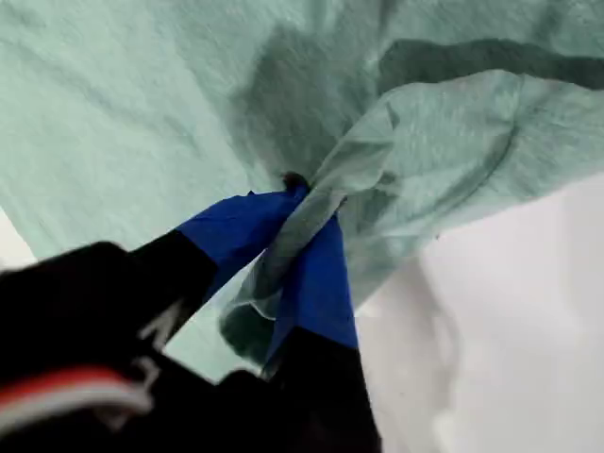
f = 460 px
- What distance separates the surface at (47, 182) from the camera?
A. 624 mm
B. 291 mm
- B.
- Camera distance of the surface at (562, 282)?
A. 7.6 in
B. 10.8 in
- A.
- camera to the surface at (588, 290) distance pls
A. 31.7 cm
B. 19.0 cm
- B.
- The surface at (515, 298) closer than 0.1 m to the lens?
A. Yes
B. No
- B.
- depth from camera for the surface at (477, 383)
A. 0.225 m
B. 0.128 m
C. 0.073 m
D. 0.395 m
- A.
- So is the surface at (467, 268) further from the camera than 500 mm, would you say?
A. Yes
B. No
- B.
